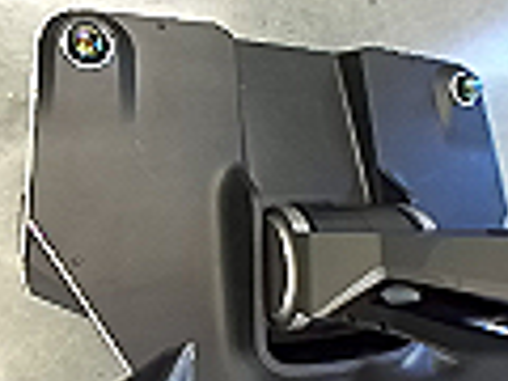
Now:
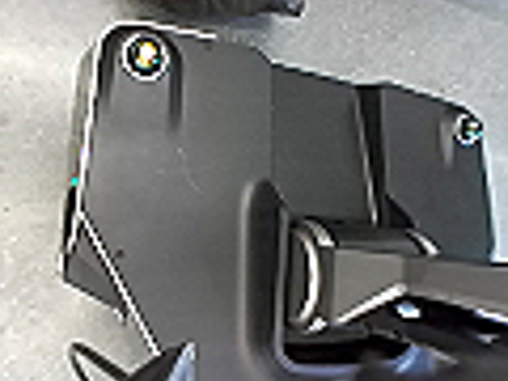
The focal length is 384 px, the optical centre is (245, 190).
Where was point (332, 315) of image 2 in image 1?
[313, 308]
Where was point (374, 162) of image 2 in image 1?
[362, 135]
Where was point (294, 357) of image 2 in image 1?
[281, 358]
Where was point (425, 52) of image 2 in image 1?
[417, 14]
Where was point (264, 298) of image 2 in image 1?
[243, 295]
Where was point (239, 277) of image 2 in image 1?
[213, 274]
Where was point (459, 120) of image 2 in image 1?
[455, 79]
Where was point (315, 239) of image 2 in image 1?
[289, 225]
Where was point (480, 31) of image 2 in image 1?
out of view
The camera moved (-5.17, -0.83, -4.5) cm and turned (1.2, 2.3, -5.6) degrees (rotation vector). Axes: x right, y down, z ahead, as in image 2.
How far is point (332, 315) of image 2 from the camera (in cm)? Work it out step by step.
Same point in image 1: (313, 308)
Lens distortion: small
Without the rotation = (313, 308) rotated by (-1.2, -2.3, 5.6) degrees = (285, 321)
Disparity in x = 285 - 332 = -47 px
Pixels from centre = 285 - 245 = 40 px
Depth = (focal length · move right - pixels from centre · move ahead) / disparity = (384 · (-5.17) - 40 · (-4.5)) / (-47) = (-1985.28 - (-180)) / (-47) = -1805.28 / (-47) = 38.4 cm
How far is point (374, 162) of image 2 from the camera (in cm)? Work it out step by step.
Same point in image 1: (362, 135)
Lens distortion: small
Without the rotation = (362, 135) rotated by (-1.2, -2.3, 5.6) degrees = (349, 155)
Disparity in x = 349 - 374 = -25 px
Pixels from centre = 349 - 245 = 104 px
Depth = (focal length · move right - pixels from centre · move ahead) / disparity = (384 · (-5.17) - 104 · (-4.5)) / (-25) = (-1985.28 - (-468)) / (-25) = -1517.28 / (-25) = 60.7 cm
